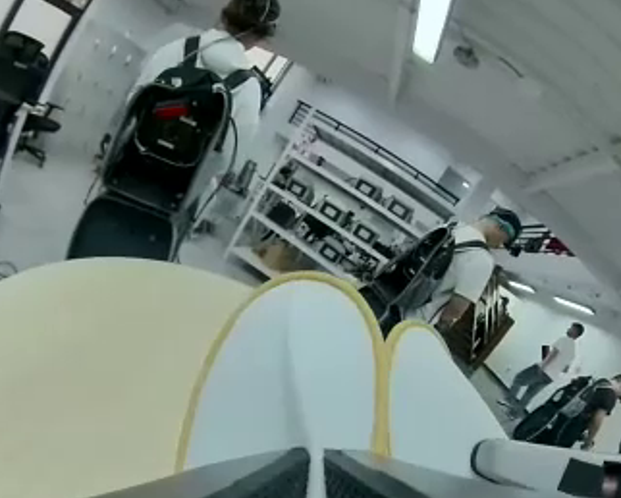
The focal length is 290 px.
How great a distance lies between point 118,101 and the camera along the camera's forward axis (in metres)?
3.86

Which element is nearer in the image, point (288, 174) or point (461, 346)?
point (288, 174)

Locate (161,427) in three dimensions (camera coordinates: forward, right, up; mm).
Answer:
(260, -167, -189)

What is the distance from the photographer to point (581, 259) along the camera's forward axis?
303.3 centimetres

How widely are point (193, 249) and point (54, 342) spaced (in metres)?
2.96

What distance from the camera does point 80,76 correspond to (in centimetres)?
304.1

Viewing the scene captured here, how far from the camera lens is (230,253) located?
11.685 ft

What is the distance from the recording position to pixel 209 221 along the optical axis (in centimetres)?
395.0

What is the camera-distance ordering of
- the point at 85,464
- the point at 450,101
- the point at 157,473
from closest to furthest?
1. the point at 85,464
2. the point at 157,473
3. the point at 450,101

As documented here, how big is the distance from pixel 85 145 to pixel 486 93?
16.516 feet

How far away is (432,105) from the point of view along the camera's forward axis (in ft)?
11.01

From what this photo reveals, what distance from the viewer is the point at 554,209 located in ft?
10.19

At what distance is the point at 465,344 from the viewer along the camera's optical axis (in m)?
5.39

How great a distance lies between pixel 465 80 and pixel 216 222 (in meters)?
3.44

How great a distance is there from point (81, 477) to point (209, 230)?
4.02 meters

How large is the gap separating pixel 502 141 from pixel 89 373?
391.0 cm

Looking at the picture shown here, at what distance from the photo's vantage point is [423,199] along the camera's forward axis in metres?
3.21

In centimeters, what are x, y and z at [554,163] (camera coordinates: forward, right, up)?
(255.3, 251.1, 100.8)

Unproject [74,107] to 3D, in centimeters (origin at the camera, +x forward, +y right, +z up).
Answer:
(321.2, -308.0, 202.5)

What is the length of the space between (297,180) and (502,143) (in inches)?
95.02

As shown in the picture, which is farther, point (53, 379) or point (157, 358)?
point (157, 358)

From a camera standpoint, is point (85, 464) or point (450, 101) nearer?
point (85, 464)

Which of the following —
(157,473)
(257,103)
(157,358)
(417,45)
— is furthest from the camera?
(417,45)
